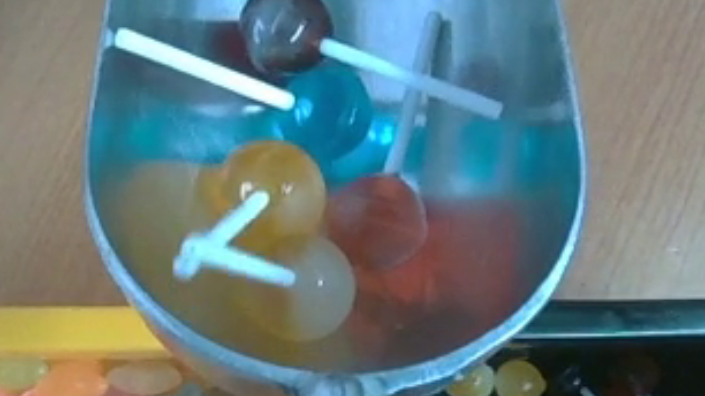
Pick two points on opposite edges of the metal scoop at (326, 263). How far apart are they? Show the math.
Actual size ~ 5.1 cm
Endpoints: (103, 253), (561, 274)
Size in pixels = sqrt((561 - 103)**2 + (274 - 253)**2) = 458 px
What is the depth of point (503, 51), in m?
0.12
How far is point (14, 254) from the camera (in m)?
0.28
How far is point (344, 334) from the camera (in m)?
0.11
